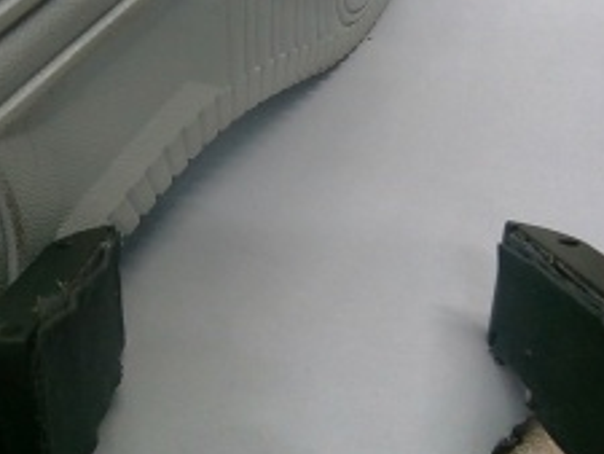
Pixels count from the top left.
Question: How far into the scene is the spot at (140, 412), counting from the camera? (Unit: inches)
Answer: It's about 3.9 in away.

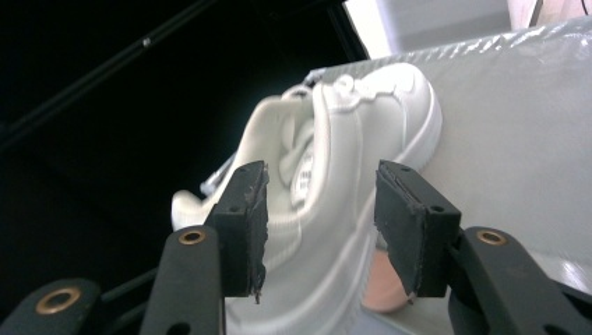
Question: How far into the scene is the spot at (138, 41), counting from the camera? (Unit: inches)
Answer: It's about 42.6 in away.

